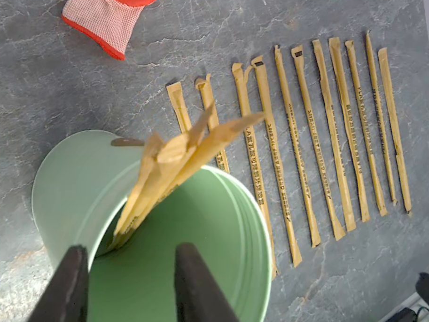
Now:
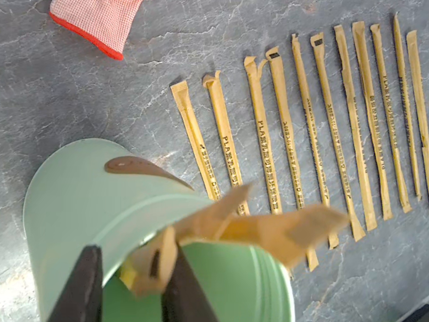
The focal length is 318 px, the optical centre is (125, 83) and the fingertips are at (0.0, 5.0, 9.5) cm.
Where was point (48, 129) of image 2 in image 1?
[57, 120]
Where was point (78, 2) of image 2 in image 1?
[87, 7]
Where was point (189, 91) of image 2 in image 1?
[182, 92]
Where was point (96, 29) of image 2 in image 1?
[102, 32]
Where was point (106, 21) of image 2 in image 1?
[111, 26]
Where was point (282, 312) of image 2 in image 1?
[262, 265]
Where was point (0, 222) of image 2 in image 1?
[11, 202]
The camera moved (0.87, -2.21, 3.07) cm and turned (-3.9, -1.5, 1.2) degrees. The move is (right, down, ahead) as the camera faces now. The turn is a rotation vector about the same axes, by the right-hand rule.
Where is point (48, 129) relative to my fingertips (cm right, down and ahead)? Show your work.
In image 1: (57, 120)
Lens distortion: small
With the camera's turn undone = (57, 120) rotated by (3.9, 1.5, -1.2) degrees = (67, 99)
Parallax in y = 99 - 129 = -30 px
Pixels from centre = 99 - 83 = 16 px
Depth = (focal length * move down - pixels from centre * move ahead) / parallax = (318 * (-2.21) - 16 * 3.07) / (-30) = (-702.78 - 49.12) / (-30) = -751.9 / (-30) = 25.1 cm
Right of the camera: about -6.1 cm
Down from the camera: about 3.4 cm
Offset = (right, down, depth) - fingertips = (-6.1, 3.4, 25.1) - (0.0, 5.0, 9.5) = (-6.1, -1.6, 15.6) cm
Between the fingers? no
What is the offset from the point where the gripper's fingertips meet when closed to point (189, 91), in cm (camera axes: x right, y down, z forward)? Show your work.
In image 1: (182, 92)
Lens distortion: small
With the camera's turn undone = (182, 92) rotated by (3.9, 1.5, -1.2) degrees = (191, 69)
Parallax in y = 69 - 91 = -22 px
Pixels from centre = 69 - 83 = -14 px
Depth = (focal length * move down - pixels from centre * move ahead) / parallax = (318 * (-2.21) - (-14) * 3.07) / (-22) = (-702.78 - (-42.98)) / (-22) = -659.8 / (-22) = 30.0 cm
Right of the camera = (x - centre x) * depth / focal length = (189 - 125) * 30.0 / 318 = 6.0 cm
Down from the camera = (y - centre y) * depth / focal length = (91 - 83) * 30.0 / 318 = 0.8 cm
Offset = (right, down, depth) - fingertips = (6.0, 0.8, 30.0) - (0.0, 5.0, 9.5) = (6.0, -4.2, 20.5) cm
Between the fingers? no
